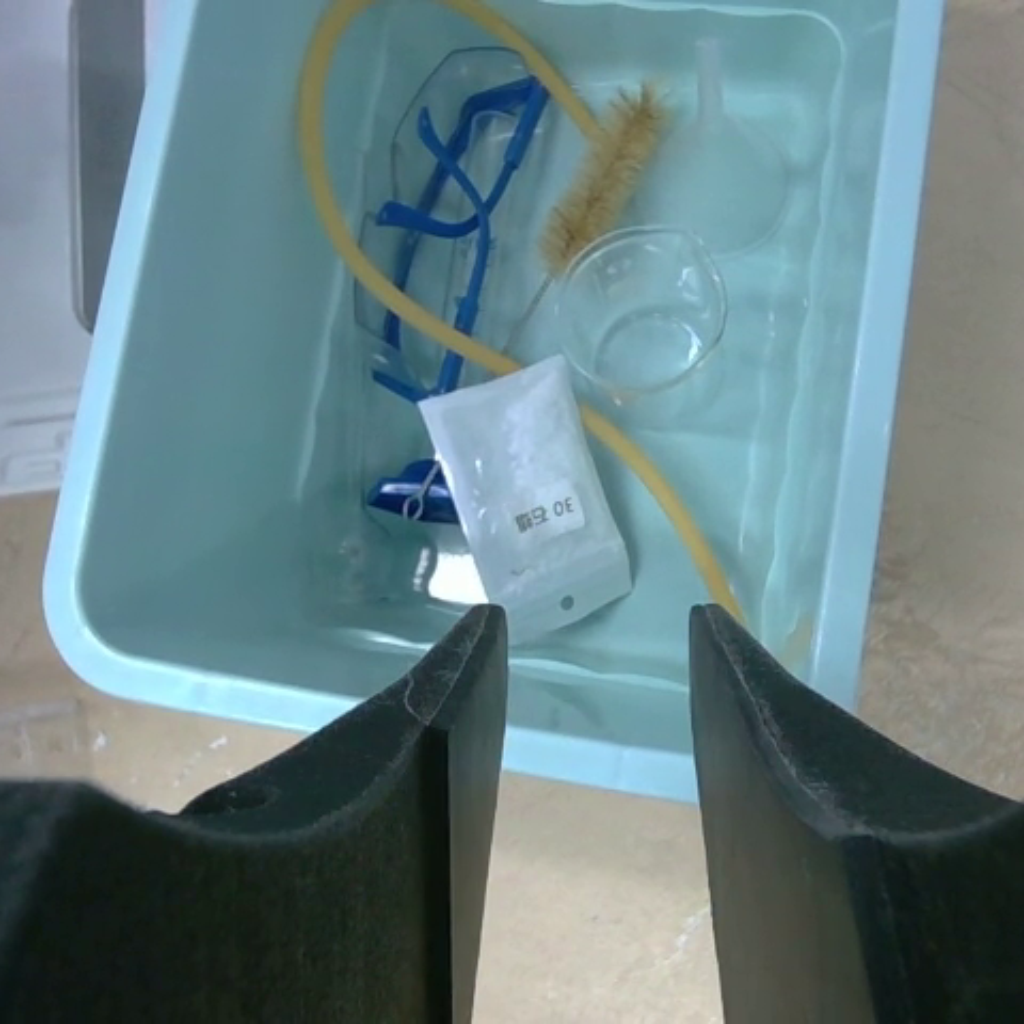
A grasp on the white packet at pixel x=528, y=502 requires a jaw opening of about 5.4 cm.
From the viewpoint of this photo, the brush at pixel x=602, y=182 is 38.4 cm away.
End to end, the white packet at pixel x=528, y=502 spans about 9.6 cm.
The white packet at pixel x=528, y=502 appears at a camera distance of 33.7 cm.
